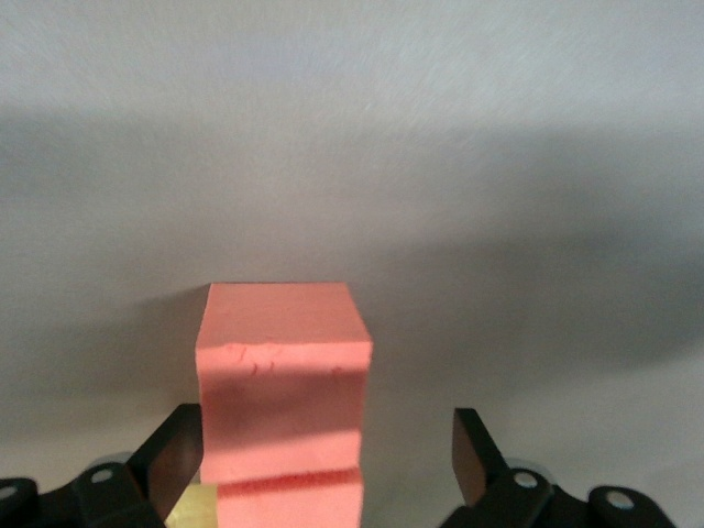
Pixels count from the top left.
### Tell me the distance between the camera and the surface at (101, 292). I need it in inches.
About 7.1 inches.

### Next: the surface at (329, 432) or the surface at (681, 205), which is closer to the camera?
The surface at (329, 432).

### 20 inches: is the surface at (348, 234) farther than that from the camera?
No.

